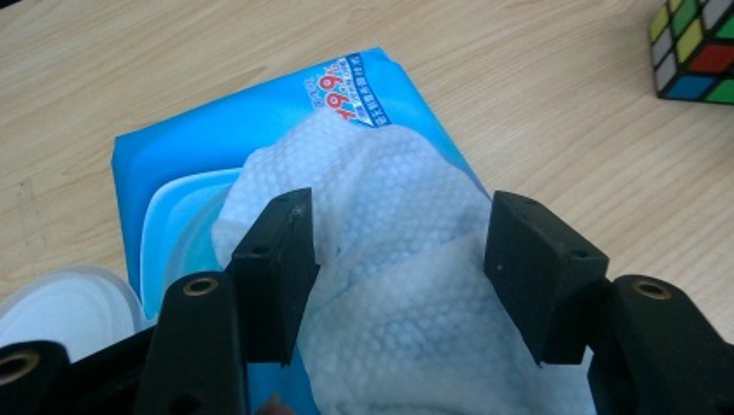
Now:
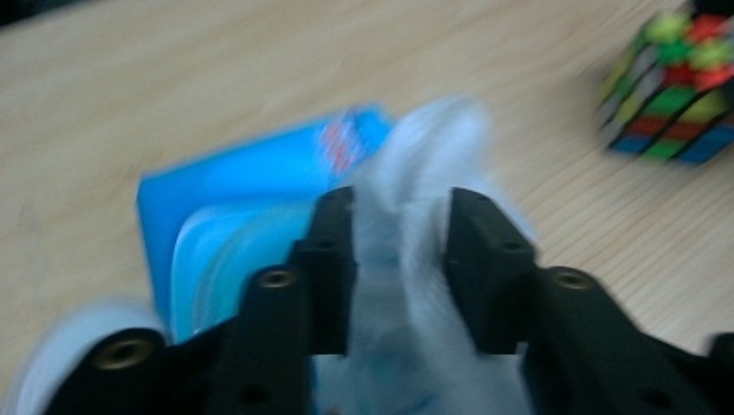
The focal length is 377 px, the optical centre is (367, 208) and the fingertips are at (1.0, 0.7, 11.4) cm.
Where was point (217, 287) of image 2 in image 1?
[190, 260]
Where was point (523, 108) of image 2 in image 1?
[558, 53]
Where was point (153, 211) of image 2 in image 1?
[126, 175]
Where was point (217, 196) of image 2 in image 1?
[190, 159]
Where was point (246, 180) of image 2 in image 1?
[226, 139]
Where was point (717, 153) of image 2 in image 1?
out of view
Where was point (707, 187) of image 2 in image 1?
out of view
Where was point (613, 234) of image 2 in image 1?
[670, 191]
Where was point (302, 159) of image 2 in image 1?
[292, 111]
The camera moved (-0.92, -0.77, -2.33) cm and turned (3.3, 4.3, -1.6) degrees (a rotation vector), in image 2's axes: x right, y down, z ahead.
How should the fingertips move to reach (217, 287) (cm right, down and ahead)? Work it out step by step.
Same point in image 1: (190, 260)
Lens distortion: small
Without the rotation = (190, 260) rotated by (-3.3, -4.3, 1.6) degrees = (150, 279)
Parallax in x = 150 - 217 = -67 px
Pixels from centre = 150 - 367 = -217 px
Depth = (focal length * move right - pixels from centre * move ahead) / parallax = (377 * (-0.92) - (-217) * (-2.33)) / (-67) = (-346.84 - 505.61) / (-67) = -852.45 / (-67) = 12.7 cm
Right of the camera = (x - centre x) * depth / focal length = (217 - 367) * 12.7 / 377 = -5.1 cm
Down from the camera = (y - centre y) * depth / focal length = (287 - 208) * 12.7 / 377 = 2.7 cm
Offset = (right, down, depth) - fingertips = (-5.1, 2.7, 12.7) - (1.0, 0.7, 11.4) = (-6.1, 2.0, 1.3) cm
Between the fingers? no
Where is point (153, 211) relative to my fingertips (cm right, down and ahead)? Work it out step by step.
Same point in image 1: (126, 175)
Lens distortion: small
Without the rotation = (126, 175) rotated by (-3.3, -4.3, 1.6) degrees = (86, 188)
Parallax in x = 86 - 153 = -67 px
Pixels from centre = 86 - 367 = -281 px
Depth = (focal length * move right - pixels from centre * move ahead) / parallax = (377 * (-0.92) - (-281) * (-2.33)) / (-67) = (-346.84 - 654.73) / (-67) = -1001.57 / (-67) = 14.9 cm
Right of the camera = (x - centre x) * depth / focal length = (153 - 367) * 14.9 / 377 = -8.5 cm
Down from the camera = (y - centre y) * depth / focal length = (211 - 208) * 14.9 / 377 = 0.1 cm
Offset = (right, down, depth) - fingertips = (-8.5, 0.1, 14.9) - (1.0, 0.7, 11.4) = (-9.5, -0.6, 3.5) cm
Between the fingers? no
